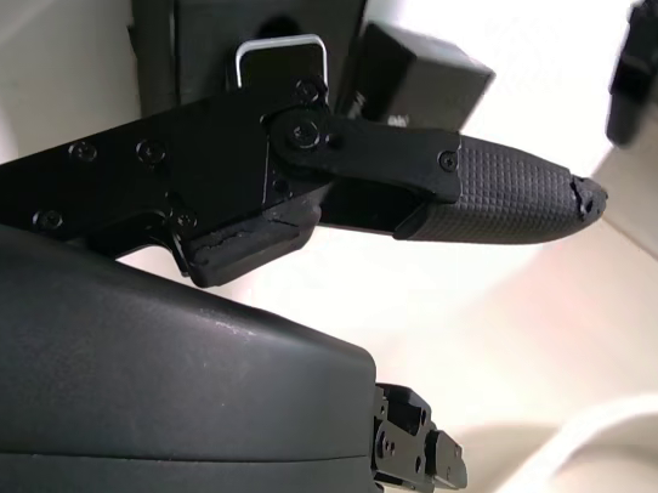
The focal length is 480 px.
The real-world distance between the spot at (370, 335) and the spot at (12, 154) is approximately 56.7 cm.
The spot at (381, 37) is at a depth of 26.0 cm.
Measured in 3D, the distance from the spot at (600, 119) to the spot at (395, 15) is 49.5 cm.
How much farther the spot at (600, 119) is than the spot at (395, 15) from the camera: 36.3 cm.
The distance between the lens and the spot at (12, 154) is 20.0 cm.
In camera coordinates, the spot at (54, 349) has a depth of 5.5 cm.
